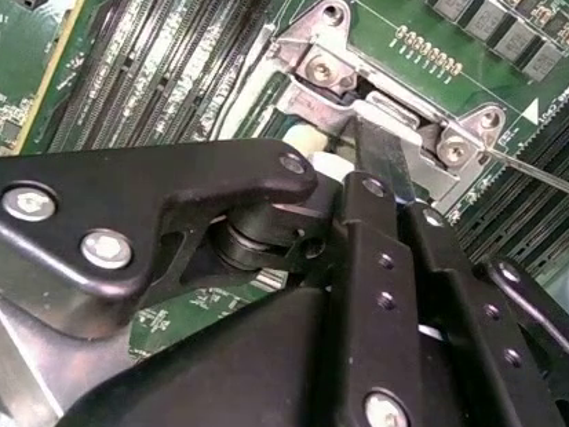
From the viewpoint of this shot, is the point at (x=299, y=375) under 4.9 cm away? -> no
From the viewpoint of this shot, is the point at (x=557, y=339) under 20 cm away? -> yes
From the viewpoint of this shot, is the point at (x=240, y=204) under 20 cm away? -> yes
